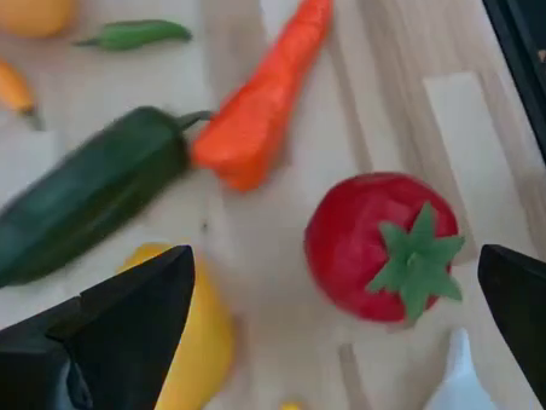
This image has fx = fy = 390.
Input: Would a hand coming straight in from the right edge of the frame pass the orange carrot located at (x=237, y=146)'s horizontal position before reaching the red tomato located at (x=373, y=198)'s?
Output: no
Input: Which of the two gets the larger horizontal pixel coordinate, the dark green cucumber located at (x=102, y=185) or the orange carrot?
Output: the orange carrot
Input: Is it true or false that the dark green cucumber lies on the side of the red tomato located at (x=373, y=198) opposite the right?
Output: true
